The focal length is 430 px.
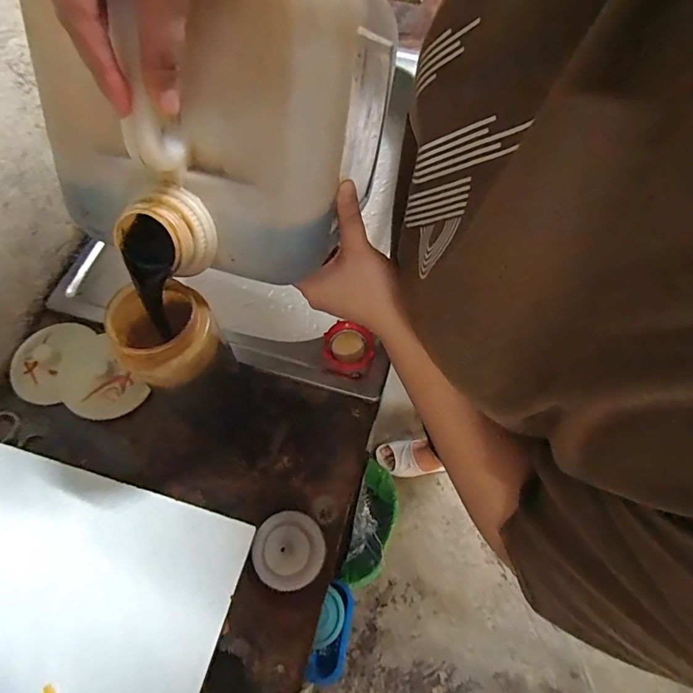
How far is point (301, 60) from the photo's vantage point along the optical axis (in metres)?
0.231

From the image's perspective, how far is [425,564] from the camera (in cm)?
122.8

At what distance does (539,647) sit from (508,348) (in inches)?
51.23

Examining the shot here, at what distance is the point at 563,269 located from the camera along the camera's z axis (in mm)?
182

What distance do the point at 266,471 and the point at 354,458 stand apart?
91 mm

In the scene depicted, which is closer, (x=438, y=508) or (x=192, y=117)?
(x=192, y=117)

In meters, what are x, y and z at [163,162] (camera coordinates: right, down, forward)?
(-0.106, -0.106, 0.249)

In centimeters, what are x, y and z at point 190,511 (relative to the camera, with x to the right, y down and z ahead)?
(-14.1, 15.0, 39.1)

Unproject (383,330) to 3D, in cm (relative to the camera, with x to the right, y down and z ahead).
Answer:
(3.1, -1.3, 35.2)

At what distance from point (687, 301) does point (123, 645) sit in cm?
43.3

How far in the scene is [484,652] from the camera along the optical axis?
3.759 feet

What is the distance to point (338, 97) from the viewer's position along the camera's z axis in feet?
0.817

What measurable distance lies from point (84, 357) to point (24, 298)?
0.345 ft

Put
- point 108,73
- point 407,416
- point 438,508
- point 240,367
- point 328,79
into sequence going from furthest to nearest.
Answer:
1. point 407,416
2. point 438,508
3. point 240,367
4. point 328,79
5. point 108,73

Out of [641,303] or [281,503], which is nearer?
[641,303]

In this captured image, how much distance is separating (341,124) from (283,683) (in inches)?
17.19

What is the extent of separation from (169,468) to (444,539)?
1.044 metres

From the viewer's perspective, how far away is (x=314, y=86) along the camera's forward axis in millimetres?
240

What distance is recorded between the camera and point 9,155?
16.71 inches

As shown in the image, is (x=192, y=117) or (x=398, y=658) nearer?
(x=192, y=117)

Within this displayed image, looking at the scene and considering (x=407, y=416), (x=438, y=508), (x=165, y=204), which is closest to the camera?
(x=165, y=204)

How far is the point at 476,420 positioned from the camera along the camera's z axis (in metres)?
0.327

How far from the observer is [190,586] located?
361mm
